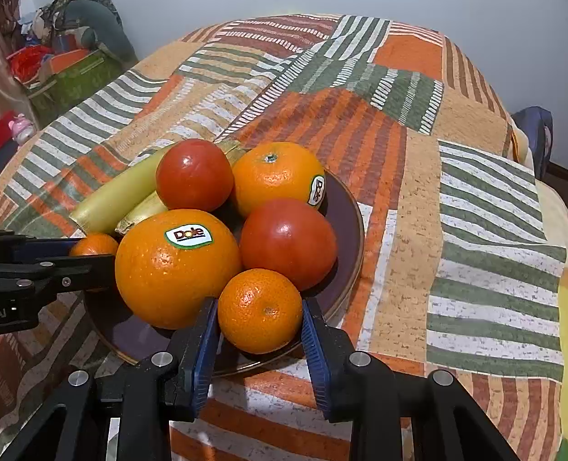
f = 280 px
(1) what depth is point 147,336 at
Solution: Approximately 13.7 cm.
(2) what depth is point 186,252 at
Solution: Approximately 11.6 cm.
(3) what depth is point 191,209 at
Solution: Approximately 15.0 cm.
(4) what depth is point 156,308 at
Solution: Approximately 11.4 cm.
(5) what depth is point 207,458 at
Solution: Approximately 9.7 cm.
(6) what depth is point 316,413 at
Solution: Approximately 11.0 cm.
